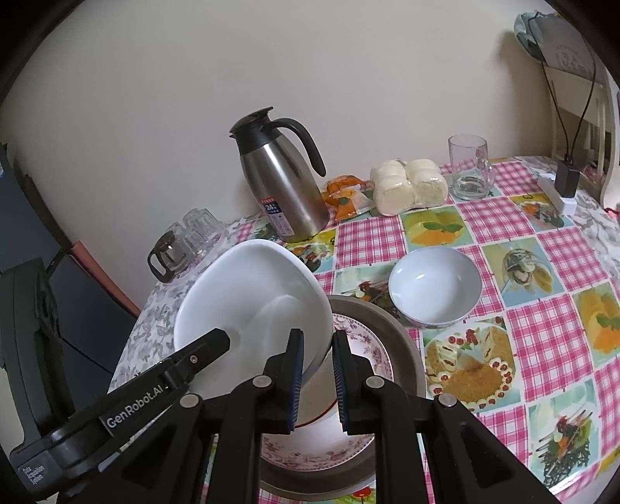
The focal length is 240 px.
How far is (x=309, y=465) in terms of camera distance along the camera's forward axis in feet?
0.548

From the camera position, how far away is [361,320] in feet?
0.843

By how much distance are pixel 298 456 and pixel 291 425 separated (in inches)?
7.03

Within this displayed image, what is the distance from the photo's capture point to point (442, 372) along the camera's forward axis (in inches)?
8.89

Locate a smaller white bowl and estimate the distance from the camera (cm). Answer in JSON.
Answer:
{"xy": [434, 287], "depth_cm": 28.3}

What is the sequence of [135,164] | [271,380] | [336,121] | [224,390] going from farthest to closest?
[135,164]
[336,121]
[224,390]
[271,380]

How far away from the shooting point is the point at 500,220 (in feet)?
1.035

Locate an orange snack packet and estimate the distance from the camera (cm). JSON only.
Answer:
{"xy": [345, 198], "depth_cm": 46.2}

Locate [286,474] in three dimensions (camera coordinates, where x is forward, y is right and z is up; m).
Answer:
(0.164, -0.026, -0.190)

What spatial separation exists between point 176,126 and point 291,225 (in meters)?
0.491

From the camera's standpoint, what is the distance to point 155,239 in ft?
2.775

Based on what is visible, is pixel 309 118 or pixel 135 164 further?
pixel 135 164

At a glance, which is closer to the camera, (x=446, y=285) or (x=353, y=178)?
(x=446, y=285)

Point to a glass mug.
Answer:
(469,167)

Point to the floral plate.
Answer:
(364,349)

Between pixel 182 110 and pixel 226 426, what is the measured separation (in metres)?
0.746

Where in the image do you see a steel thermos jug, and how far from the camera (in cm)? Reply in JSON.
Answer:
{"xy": [283, 190], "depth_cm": 42.4}

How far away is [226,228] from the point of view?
71.3 cm

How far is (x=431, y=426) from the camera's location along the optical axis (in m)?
0.061

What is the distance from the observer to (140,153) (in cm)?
57.4

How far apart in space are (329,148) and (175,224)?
55.0cm

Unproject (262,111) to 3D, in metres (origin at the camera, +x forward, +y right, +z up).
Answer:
(0.340, -0.091, 0.283)
